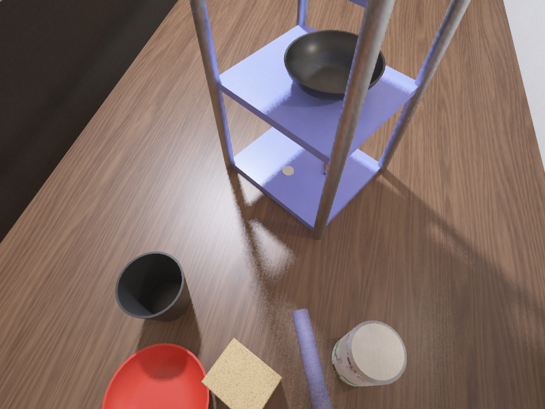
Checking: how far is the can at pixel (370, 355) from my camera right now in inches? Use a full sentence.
The can at pixel (370, 355) is at a depth of 13.8 inches.
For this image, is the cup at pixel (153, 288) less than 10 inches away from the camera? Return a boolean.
false
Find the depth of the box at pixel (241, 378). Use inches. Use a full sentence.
In camera coordinates, the box at pixel (241, 378) has a depth of 14.5 inches.
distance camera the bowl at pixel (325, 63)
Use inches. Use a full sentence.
In this image, the depth of the bowl at pixel (325, 63) is roughly 18.6 inches.
